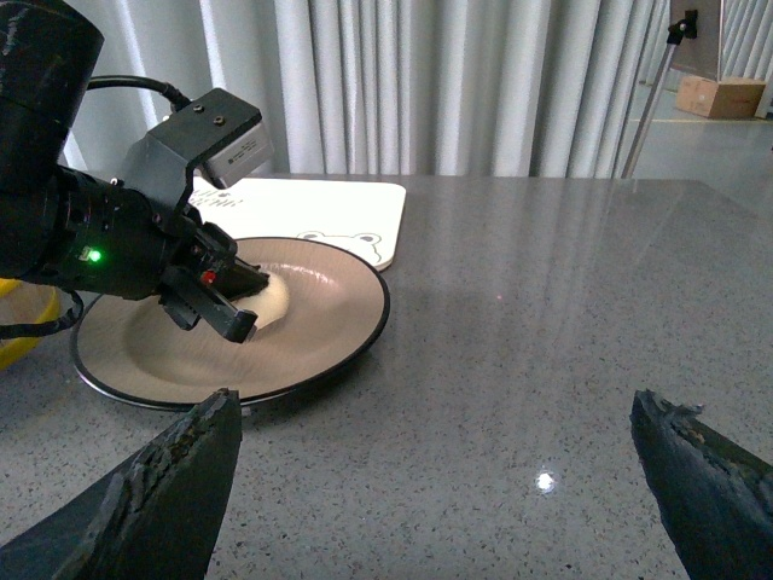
### Is the bun near (275, 297) left of the robot's gripper in this frame? Reply YES or NO.
YES

### Is my hand over to the left of the plate near (314, 328)? Reply YES or NO.
NO

